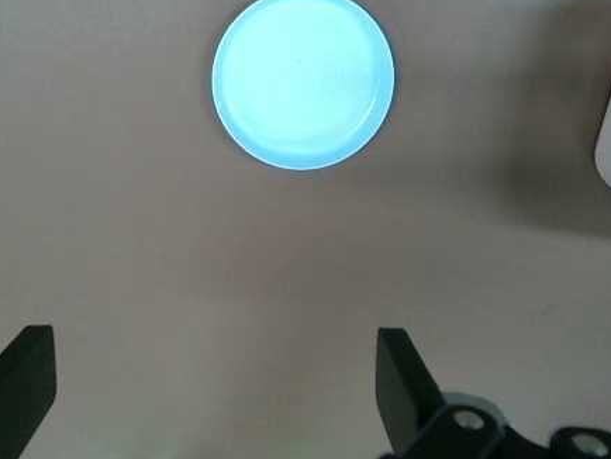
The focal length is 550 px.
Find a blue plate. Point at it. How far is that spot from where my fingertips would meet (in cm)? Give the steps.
Where the fingertips would meet: pixel (215, 358), depth: about 16.4 cm
Blue plate: pixel (303, 79), depth: about 56.9 cm
Ahead = object depth - fingertip depth = 56.9 - 16.4 = 40.5 cm
Right of the fingertips: about 6.6 cm
Down from the fingertips: about -13.8 cm
Distance = sqrt(ahead^2 + right^2 + down^2) = sqrt(40.5^2 + 6.6^2 + (-13.8)^2) = 43.3 cm
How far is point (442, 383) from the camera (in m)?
0.66
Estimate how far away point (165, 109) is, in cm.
58.6
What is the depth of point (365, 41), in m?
0.55
